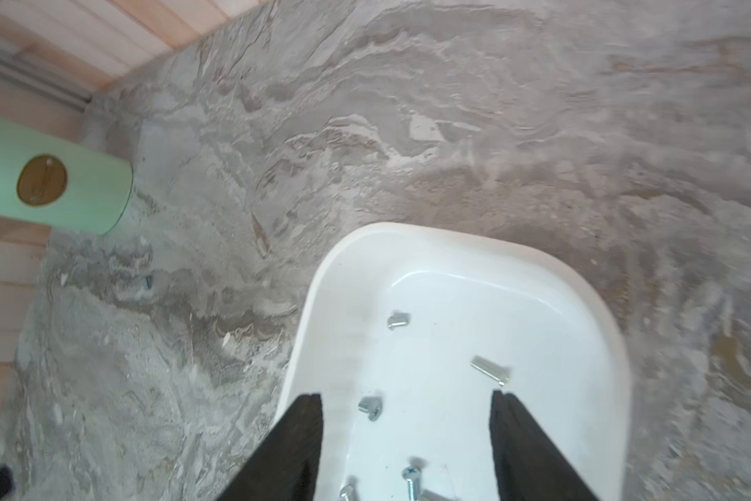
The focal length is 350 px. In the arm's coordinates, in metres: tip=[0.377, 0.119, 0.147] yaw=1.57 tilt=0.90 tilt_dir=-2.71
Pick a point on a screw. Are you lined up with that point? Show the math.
Screw: pixel (413, 475)
Going straight down, the gripper lands at: (516, 373)
Error right in the picture ≈ -0.067 m
Error up in the picture ≈ -0.057 m
Picture right, in the arm's axes = (cos(yaw), sin(yaw)) = (cos(1.57), sin(1.57)) = (0.001, 1.000)
Picture up, in the arm's axes = (-sin(yaw), cos(yaw)) = (-1.000, 0.001)
Move = error right × picture right + error up × picture up = -0.067 × (0.001, 1.000) + (-0.057) × (-1.000, 0.001) = (0.057, -0.067) m
Goal = tip + move = (0.377, 0.119) + (0.057, -0.067) = (0.434, 0.052) m
Length of the move = √(0.057² + (-0.067)²) = 0.088 m
Lined up (within 0.02 m)? 0.088 ≥ 0.02, so no
